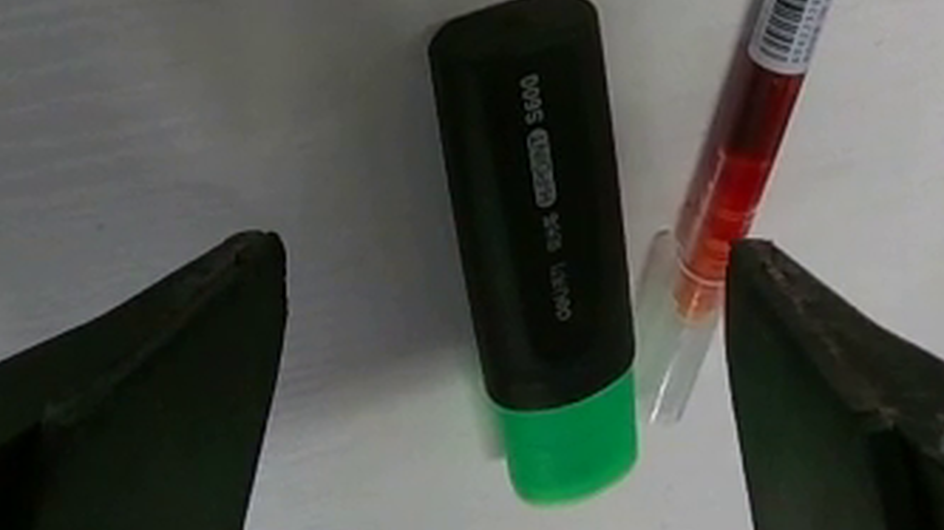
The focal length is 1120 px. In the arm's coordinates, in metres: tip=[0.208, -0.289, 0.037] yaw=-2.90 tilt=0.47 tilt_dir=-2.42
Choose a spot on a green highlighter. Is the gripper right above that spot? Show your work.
Green highlighter: at (520, 66)
Spot straight below the gripper: (460, 192)
Error right in the picture ≈ 0.009 m
Error up in the picture ≈ 0.019 m
Picture right, in the arm's axes = (cos(yaw), sin(yaw)) = (cos(-2.90), sin(-2.90)) = (-0.971, -0.239)
Picture up, in the arm's axes = (-sin(yaw), cos(yaw)) = (0.239, -0.971)
Move = error right × picture right + error up × picture up = 0.009 × (-0.971, -0.239) + 0.019 × (0.239, -0.971) = (-0.004, -0.021) m
Target = tip + move = (0.208, -0.289) + (-0.004, -0.021) = (0.204, -0.310) m
Length of the move = √((-0.004)² + (-0.021)²) = 0.021 m
Lined up (within 0.02 m)? 0.021 ≥ 0.02, so no
